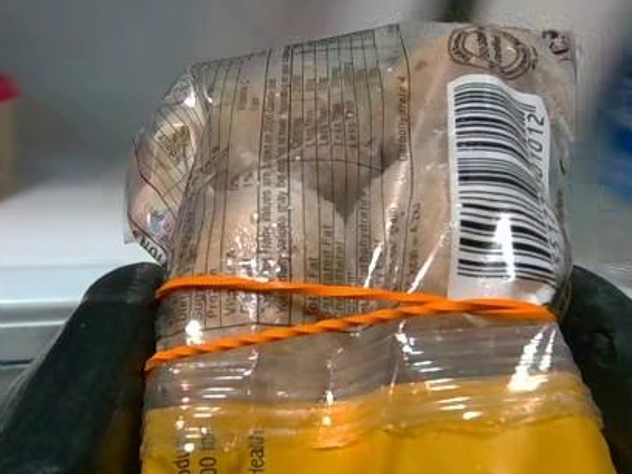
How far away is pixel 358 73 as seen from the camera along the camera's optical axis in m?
0.08

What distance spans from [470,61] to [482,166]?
0.054ft

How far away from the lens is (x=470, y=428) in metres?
0.06

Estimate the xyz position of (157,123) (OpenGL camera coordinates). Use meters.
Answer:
(-0.024, 0.017, -0.094)

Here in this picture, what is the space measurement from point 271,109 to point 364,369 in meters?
0.04

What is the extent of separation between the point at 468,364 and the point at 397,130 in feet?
0.10

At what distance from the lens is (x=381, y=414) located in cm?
6.3

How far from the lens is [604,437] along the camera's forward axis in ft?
0.22

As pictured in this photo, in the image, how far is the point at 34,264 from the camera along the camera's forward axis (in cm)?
33.8

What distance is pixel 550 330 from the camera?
2.60 inches

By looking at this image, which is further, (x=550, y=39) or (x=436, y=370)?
(x=550, y=39)

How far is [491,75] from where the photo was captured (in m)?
0.08

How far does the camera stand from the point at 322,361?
67mm

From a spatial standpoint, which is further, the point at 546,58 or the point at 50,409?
the point at 546,58

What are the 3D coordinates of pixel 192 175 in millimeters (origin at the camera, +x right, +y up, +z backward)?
(-17, 8, -85)

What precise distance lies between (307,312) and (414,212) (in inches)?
0.66

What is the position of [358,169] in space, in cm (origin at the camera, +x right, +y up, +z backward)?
(0.5, 0.8, -7.7)

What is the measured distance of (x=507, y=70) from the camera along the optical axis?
0.08m

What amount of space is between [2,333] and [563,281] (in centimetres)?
29.9
